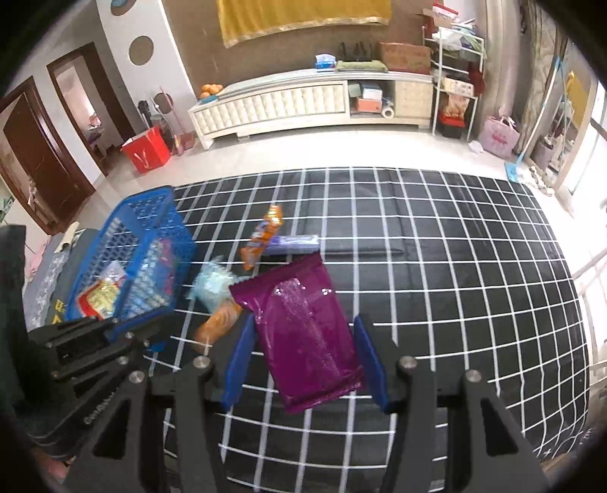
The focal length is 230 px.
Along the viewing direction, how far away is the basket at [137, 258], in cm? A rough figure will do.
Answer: 23 cm.
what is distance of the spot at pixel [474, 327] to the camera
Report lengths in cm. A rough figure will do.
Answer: 24 cm.
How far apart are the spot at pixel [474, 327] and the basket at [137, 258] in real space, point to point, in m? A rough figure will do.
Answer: 0.44 m.
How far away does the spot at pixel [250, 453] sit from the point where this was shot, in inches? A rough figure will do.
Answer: 8 in.
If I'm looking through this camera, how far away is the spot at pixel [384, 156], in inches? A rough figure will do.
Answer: 45 in.
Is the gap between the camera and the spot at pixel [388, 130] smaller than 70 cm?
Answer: Nope.
